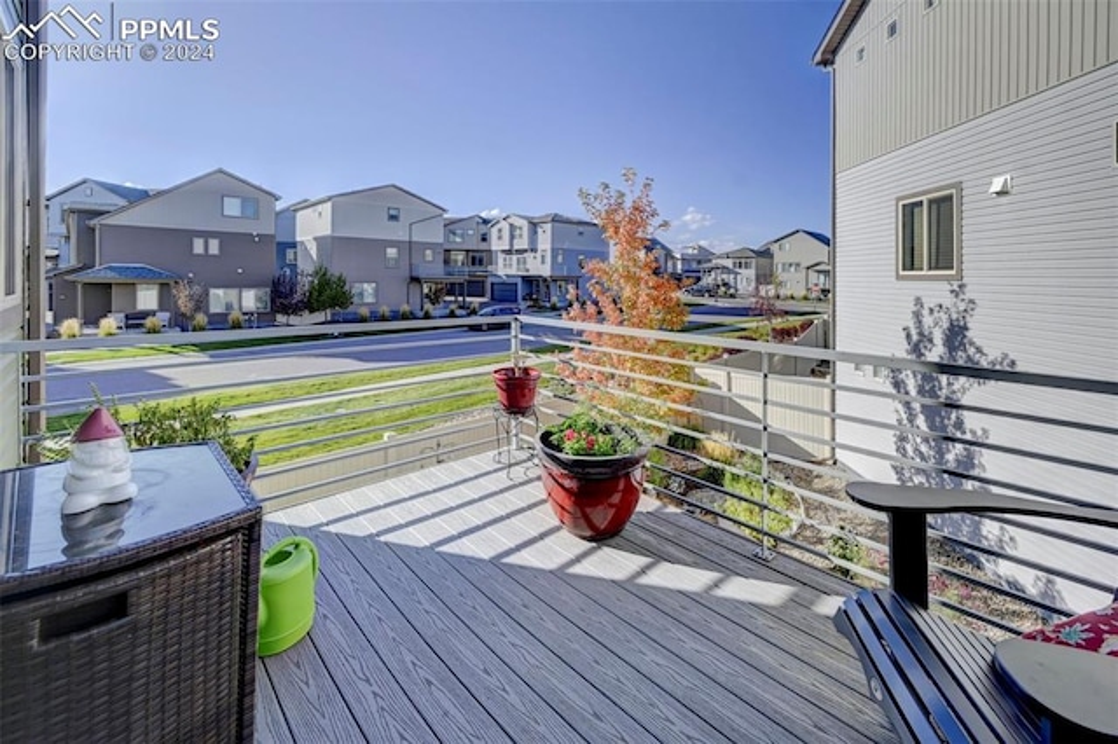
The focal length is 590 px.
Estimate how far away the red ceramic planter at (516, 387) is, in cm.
362.3
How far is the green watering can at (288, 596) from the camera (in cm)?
196.5
